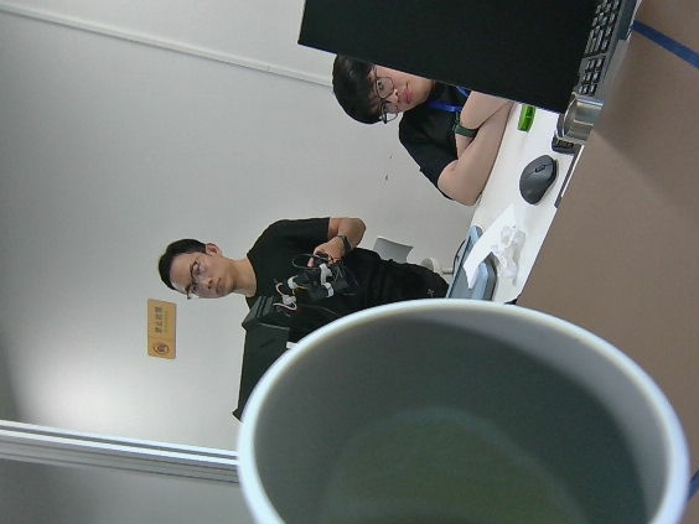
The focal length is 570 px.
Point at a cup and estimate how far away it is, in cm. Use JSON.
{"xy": [425, 430], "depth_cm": 15.2}
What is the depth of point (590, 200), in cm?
64.7
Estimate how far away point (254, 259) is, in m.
2.021
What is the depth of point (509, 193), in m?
1.245
